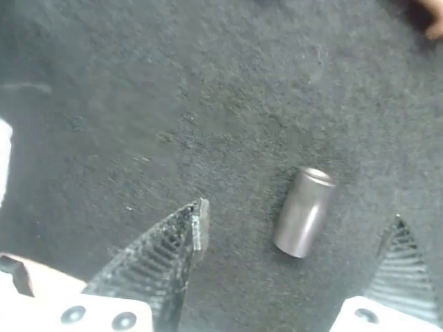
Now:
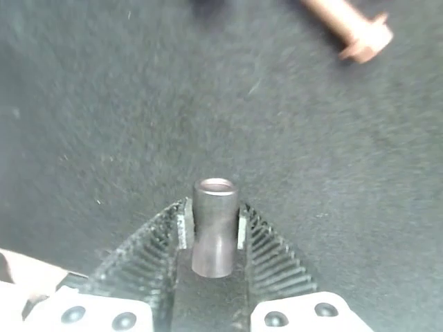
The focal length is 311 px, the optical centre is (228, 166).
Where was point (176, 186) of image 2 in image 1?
[215, 191]
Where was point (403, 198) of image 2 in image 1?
out of view
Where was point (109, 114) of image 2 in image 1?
[145, 106]
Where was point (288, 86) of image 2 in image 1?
[357, 74]
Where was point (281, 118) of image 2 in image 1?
[345, 113]
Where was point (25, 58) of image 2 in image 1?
[55, 42]
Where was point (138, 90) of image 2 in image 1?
[179, 79]
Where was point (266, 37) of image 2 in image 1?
[333, 16]
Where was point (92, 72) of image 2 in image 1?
[128, 58]
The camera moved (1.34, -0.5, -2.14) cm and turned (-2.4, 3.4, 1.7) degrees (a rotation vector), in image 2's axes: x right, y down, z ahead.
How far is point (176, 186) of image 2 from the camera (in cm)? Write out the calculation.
Match in image 1: (215, 191)
Lens distortion: small
Without the rotation = (215, 191) rotated by (2.4, -3.4, -1.7) degrees = (197, 179)
Shift in x = 197 - 176 = 21 px
Pixels from centre = 197 - 228 = -31 px
Depth = (focal length × move right - pixels from centre × move ahead) / shift = (311 × 1.34 - (-31) × (-2.14)) / 21 = (416.74 - 66.34) / 21 = 350.4 / 21 = 16.7 cm
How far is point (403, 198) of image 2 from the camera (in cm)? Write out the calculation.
Match in image 1: out of view, so can't triangulate
Depth ≈ 15.6 cm
